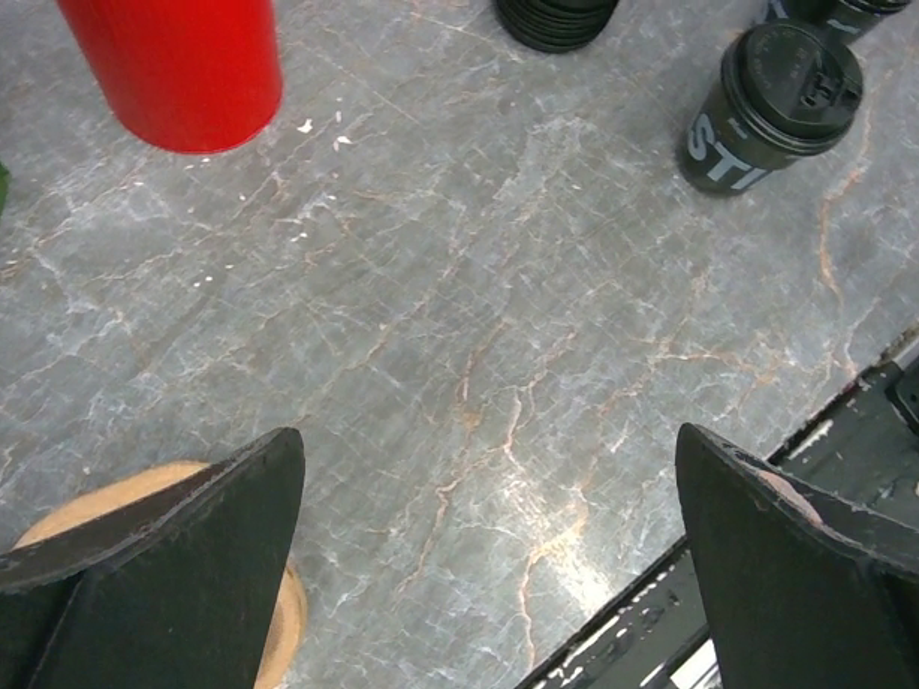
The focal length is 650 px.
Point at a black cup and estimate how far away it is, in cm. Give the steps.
Location: (782, 104)
Opposite edges: (714, 87), (834, 144)
Size in pixels = √((834 − 714)² + (144 − 87)²) = 133 px
True size ≈ 8.0 cm
Depth = focal length × true size / size in pixels = 650 × 8.0 / 133 = 39.1 cm
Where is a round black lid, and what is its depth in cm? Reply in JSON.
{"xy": [800, 68], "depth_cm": 38.7}
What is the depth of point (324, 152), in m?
0.413
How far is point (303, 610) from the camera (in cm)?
27.8
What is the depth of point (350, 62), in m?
0.435
